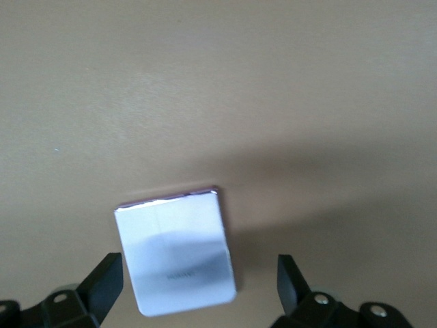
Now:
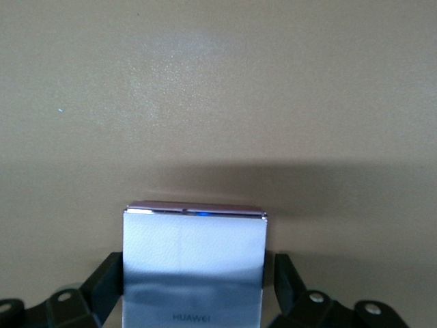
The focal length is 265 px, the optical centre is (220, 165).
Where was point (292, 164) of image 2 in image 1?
[230, 150]
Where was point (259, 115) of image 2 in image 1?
[197, 121]
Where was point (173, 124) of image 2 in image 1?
[138, 141]
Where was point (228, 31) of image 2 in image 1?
[161, 65]
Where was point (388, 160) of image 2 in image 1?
[301, 131]
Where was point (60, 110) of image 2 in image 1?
[56, 149]
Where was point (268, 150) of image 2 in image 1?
[211, 144]
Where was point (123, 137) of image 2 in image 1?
[105, 158]
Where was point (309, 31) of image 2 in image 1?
[219, 51]
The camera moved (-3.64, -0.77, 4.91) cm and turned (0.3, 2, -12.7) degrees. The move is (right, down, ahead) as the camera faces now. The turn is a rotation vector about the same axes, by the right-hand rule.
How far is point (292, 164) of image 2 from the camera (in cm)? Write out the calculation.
Match in image 1: (230, 150)
Lens distortion: small
Without the rotation = (230, 150) rotated by (-0.3, -2, 12.7) degrees = (224, 153)
Disparity in x = 224 − 292 = -68 px
Pixels from centre = 224 − 220 = 4 px
Depth = (focal length × move right − pixels from centre × move ahead) / disparity = (265 × (-3.64) − 4 × 4.91) / (-68) = (-964.6 − 19.64) / (-68) = -984.24 / (-68) = 14.5 cm
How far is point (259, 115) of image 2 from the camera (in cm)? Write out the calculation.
Match in image 1: (197, 121)
Lens distortion: small
Without the rotation = (197, 121) rotated by (-0.3, -2, 12.7) degrees = (198, 117)
Disparity in x = 198 − 259 = -61 px
Pixels from centre = 198 − 220 = -22 px
Depth = (focal length × move right − pixels from centre × move ahead) / disparity = (265 × (-3.64) − (-22) × 4.91) / (-61) = (-964.6 − (-108.02)) / (-61) = -856.58 / (-61) = 14.0 cm
